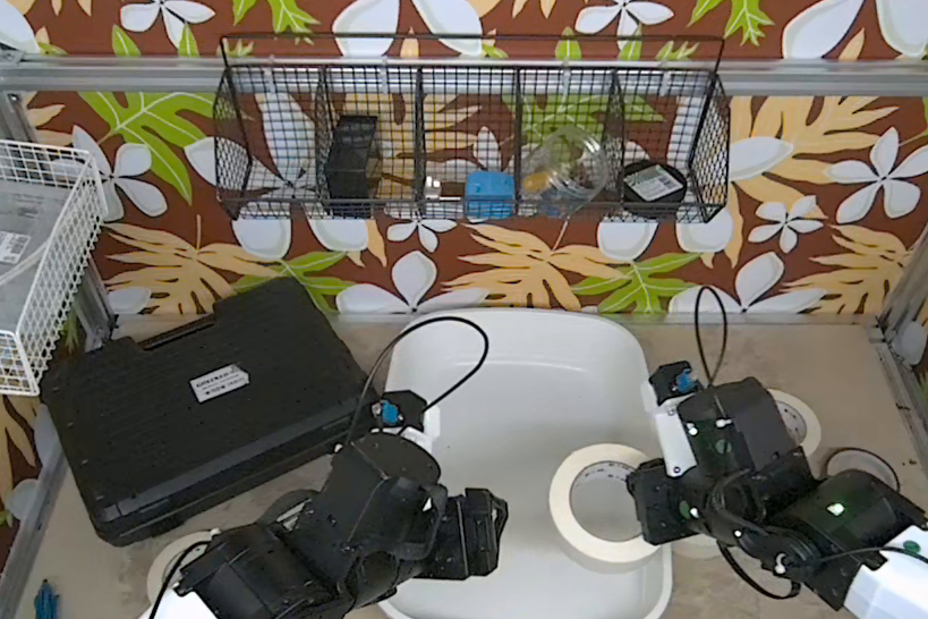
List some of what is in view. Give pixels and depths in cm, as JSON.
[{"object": "black plastic tool case", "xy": [187, 417], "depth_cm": 103.1}]
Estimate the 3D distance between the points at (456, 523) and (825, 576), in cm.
25.7
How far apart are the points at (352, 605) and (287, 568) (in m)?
0.047
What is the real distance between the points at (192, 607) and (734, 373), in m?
0.896
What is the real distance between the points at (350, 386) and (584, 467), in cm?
39.1
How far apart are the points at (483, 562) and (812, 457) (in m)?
0.601
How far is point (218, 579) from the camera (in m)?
0.501
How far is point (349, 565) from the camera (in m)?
0.525
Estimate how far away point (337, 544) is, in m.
0.529
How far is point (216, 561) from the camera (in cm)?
50.5
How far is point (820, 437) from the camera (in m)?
1.059
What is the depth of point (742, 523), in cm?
60.1
